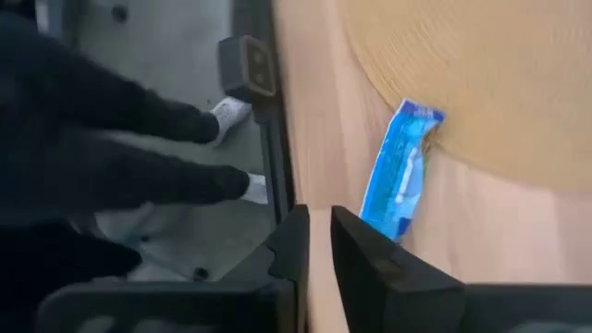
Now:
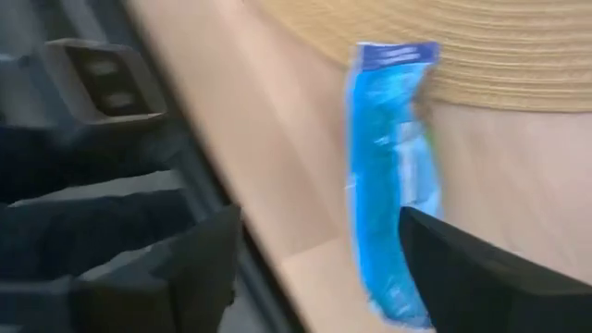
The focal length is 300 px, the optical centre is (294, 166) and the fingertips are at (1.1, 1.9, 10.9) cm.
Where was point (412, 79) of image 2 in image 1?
[426, 126]
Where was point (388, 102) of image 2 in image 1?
[409, 133]
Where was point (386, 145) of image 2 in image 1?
[400, 155]
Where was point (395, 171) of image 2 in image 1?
[400, 172]
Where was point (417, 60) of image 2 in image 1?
[432, 119]
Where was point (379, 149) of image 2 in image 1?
[396, 156]
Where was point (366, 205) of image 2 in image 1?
[378, 184]
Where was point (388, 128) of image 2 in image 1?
[405, 146]
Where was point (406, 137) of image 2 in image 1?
[413, 155]
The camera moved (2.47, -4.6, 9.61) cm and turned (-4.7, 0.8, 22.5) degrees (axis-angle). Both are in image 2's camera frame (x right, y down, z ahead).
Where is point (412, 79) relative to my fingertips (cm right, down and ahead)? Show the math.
In image 1: (426, 126)
Lens distortion: small
With the camera's turn undone = (426, 126) rotated by (4.7, -0.8, -22.5) degrees = (393, 54)
Parallax in y = 54 - 79 = -25 px
Pixels from centre = 54 - 166 = -112 px
Depth = (focal length × move down - pixels from centre × move ahead) / parallax = (300 × (-4.6) - (-112) × 9.61) / (-25) = (-1380 - (-1076.32)) / (-25) = -303.68 / (-25) = 12.1 cm
Right of the camera = (x - centre x) × depth / focal length = (412 - 294) × 12.1 / 300 = 4.8 cm
Down from the camera = (y - centre y) × depth / focal length = (79 - 166) × 12.1 / 300 = -3.5 cm
Offset = (right, down, depth) - fingertips = (4.8, -3.5, 12.1) - (1.1, 1.9, 10.9) = (3.7, -5.4, 1.2) cm
Between the fingers? no
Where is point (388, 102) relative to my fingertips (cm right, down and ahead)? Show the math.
In image 1: (409, 133)
Lens distortion: small
With the camera's turn undone = (409, 133) rotated by (4.7, -0.8, -22.5) degrees = (380, 67)
Parallax in y = 67 - 102 = -35 px
Pixels from centre = 67 - 166 = -99 px
Depth = (focal length × move down - pixels from centre × move ahead) / parallax = (300 × (-4.6) - (-99) × 9.61) / (-35) = (-1380 - (-951.39)) / (-35) = -428.61 / (-35) = 12.2 cm
Right of the camera = (x - centre x) × depth / focal length = (388 - 294) × 12.2 / 300 = 3.8 cm
Down from the camera = (y - centre y) × depth / focal length = (102 - 166) × 12.2 / 300 = -2.6 cm
Offset = (right, down, depth) - fingertips = (3.8, -2.6, 12.2) - (1.1, 1.9, 10.9) = (2.7, -4.5, 1.3) cm
Between the fingers? no
